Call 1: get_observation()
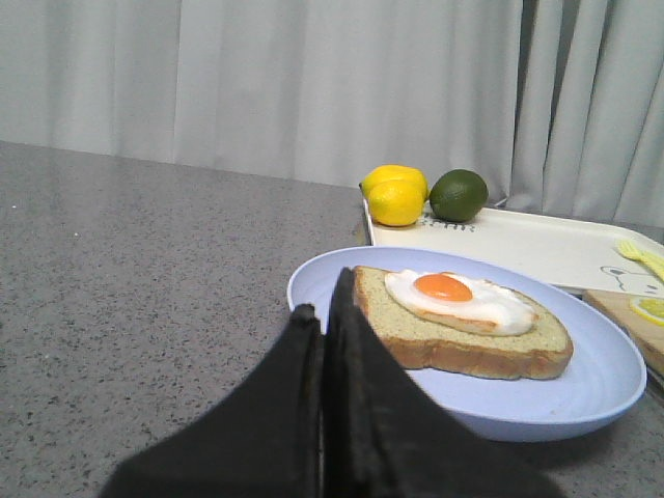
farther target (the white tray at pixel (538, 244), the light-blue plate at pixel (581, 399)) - the white tray
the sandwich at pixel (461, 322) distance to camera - 32 centimeters
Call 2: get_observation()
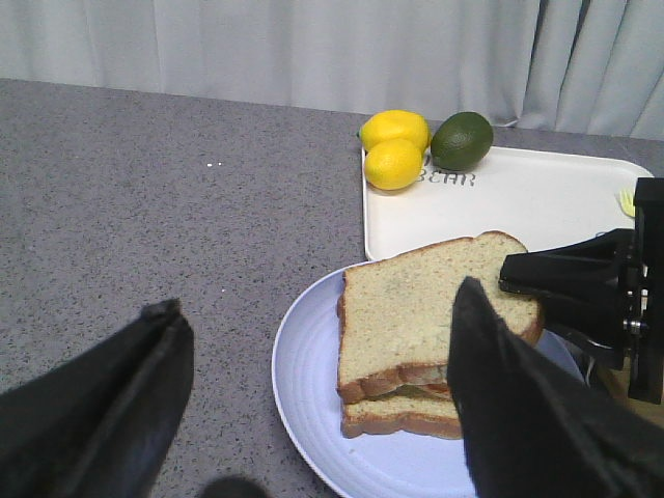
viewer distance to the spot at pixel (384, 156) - 57 centimeters
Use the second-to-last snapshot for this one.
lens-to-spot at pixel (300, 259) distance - 48 centimeters
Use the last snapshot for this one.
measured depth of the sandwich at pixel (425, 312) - 35 centimeters
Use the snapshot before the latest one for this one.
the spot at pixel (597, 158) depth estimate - 79 centimeters
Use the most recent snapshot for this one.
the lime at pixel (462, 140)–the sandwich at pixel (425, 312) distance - 31 centimeters
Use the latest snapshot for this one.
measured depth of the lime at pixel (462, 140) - 61 centimeters
